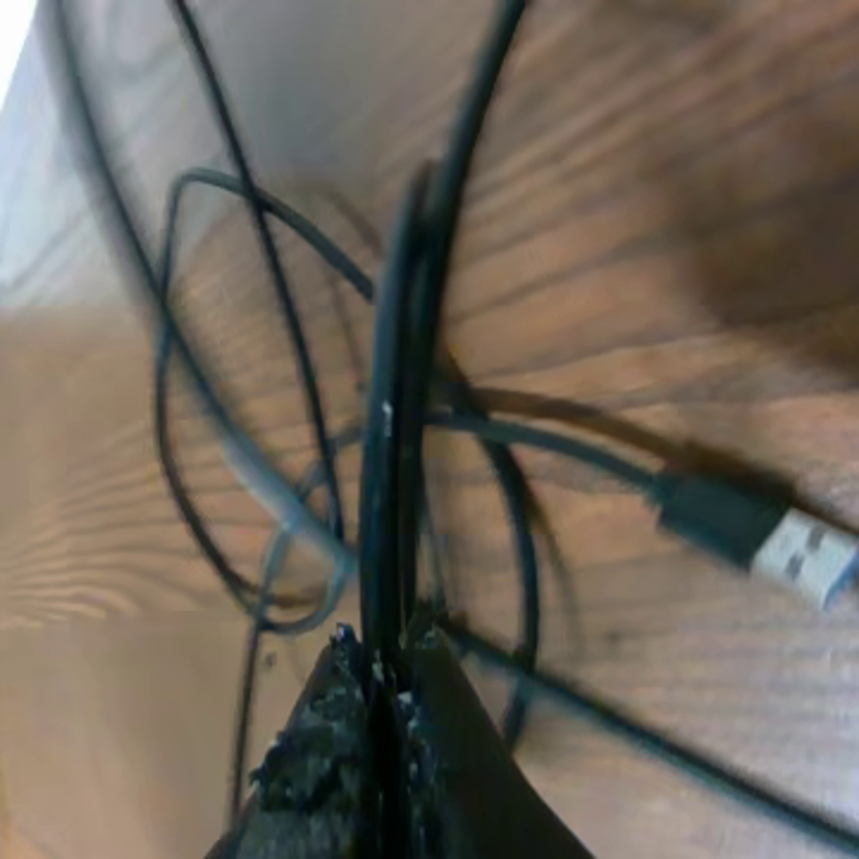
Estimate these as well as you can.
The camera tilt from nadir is 48°.
